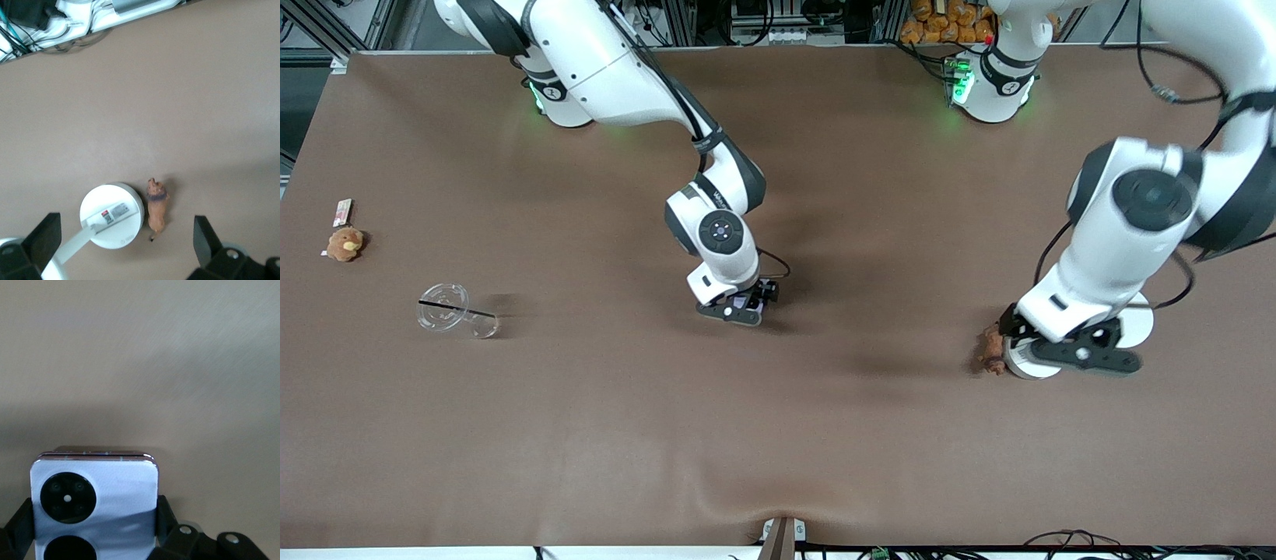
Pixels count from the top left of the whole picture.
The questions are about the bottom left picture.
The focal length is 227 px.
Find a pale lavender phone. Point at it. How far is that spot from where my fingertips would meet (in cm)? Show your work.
Where the fingertips would meet: pixel (96, 503), depth ≈ 16.4 cm
Pale lavender phone: pixel (95, 496), depth ≈ 12.8 cm
Forward = object depth - fingertip depth = 12.8 - 16.4 = -3.6 cm
Right of the fingertips ≈ 0.2 cm
Down from the fingertips ≈ -1.7 cm
Distance = √(forward² + right² + down²) = √((-3.6)² + 0.2² + (-1.7)²) = 4.0 cm
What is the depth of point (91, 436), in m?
0.146
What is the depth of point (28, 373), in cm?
14.1
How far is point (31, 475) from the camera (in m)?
0.129
